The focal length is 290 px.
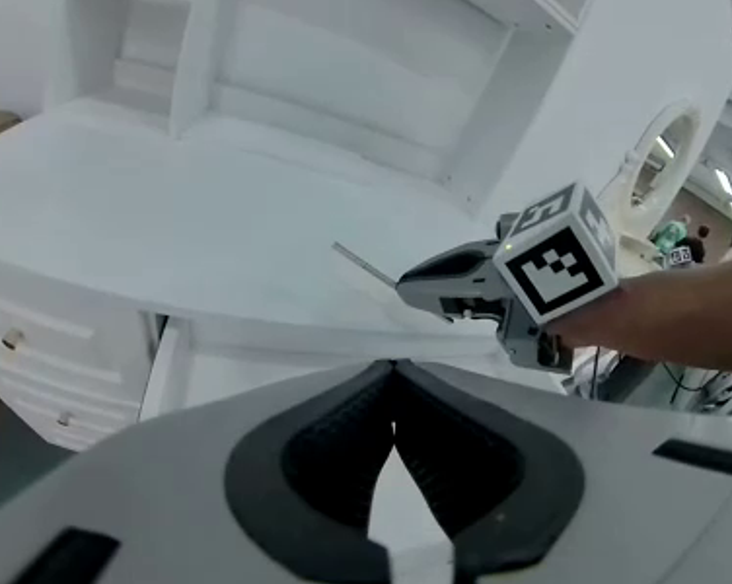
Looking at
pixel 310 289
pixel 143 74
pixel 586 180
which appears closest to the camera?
pixel 310 289

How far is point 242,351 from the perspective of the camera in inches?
15.39

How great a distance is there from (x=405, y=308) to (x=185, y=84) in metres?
0.524

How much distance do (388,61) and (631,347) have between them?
0.751m

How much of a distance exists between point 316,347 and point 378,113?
609 millimetres

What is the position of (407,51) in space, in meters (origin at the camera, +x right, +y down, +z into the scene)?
(0.098, -0.590, 0.565)

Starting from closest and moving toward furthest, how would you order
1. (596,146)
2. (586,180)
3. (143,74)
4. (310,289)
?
(310,289) → (143,74) → (596,146) → (586,180)

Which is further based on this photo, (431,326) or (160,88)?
(160,88)

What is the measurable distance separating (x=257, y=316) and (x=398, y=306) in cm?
16.7

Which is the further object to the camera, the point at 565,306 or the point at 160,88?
the point at 160,88

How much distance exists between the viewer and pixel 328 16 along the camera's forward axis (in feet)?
1.592

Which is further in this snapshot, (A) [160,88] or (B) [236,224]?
(A) [160,88]

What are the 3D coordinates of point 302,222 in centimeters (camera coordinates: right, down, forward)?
(-9.4, -9.9, 42.0)

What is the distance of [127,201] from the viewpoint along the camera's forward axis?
30.6cm

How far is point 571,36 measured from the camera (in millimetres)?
386

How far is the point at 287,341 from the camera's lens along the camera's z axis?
401mm

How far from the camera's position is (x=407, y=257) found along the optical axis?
45.9 cm

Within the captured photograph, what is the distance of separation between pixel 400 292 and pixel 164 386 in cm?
24.3

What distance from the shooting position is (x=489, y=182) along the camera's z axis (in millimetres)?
660

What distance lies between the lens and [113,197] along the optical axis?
0.984 feet

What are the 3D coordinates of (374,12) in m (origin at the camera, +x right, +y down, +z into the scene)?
(0.009, -0.644, 0.489)

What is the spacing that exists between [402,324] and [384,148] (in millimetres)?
591

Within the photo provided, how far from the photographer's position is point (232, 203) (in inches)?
15.19
